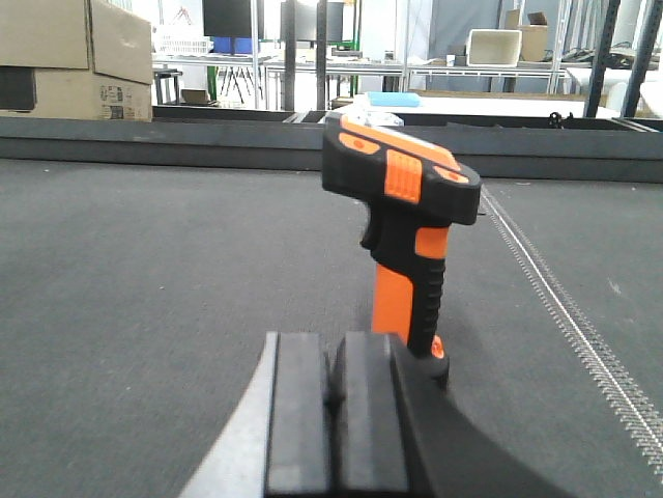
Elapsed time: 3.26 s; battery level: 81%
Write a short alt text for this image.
A robot gripper faces an orange and black handheld device standing on a dark surface.
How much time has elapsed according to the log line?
The elapsed time is 3.26 s.
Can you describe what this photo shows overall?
An orange and black handheld device with a pistol-style grip stands upright on a dark, flat surface, with a gripper's dark fingers reaching in from the bottom edge. A cardboard box is at the upper left. Behind the surface are tables, shelving and assorted boxes in a bright workspace.
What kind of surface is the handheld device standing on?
It is standing on a flat, dark grey surface with a raised dark edge at the back.
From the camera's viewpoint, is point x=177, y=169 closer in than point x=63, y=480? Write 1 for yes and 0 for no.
0
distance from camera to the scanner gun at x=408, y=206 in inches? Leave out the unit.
11.4
